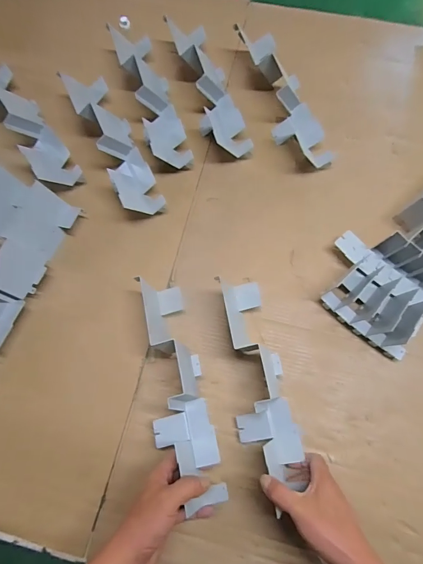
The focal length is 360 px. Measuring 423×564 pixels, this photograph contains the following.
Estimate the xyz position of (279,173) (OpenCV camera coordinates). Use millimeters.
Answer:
(130, -207, 679)

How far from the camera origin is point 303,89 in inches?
29.12

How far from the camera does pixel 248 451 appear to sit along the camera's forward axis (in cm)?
53.4

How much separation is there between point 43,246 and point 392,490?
26.60 inches

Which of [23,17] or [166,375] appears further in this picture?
[23,17]

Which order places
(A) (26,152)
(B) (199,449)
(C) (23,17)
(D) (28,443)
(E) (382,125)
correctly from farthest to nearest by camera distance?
(C) (23,17)
(E) (382,125)
(A) (26,152)
(D) (28,443)
(B) (199,449)

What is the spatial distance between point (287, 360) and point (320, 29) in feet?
2.361

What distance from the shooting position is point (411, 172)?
675 millimetres

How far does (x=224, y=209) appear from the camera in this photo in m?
0.649

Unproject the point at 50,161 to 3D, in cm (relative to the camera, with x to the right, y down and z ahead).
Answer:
(-29.2, -22.0, 64.8)

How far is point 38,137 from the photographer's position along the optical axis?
2.239 ft

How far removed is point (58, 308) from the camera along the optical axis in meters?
0.610

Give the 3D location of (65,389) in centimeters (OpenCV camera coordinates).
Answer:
(-24.2, 17.8, 59.1)

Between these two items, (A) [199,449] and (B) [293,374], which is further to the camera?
(B) [293,374]

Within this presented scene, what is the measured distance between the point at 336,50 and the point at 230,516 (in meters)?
0.903

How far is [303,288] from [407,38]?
0.628 metres

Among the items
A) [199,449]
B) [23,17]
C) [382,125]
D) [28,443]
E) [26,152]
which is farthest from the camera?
[23,17]

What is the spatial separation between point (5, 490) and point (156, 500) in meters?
0.296

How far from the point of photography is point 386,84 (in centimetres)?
74.1

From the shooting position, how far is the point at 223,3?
780 mm

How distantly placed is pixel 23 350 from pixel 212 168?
0.467 meters

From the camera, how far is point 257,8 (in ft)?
2.539
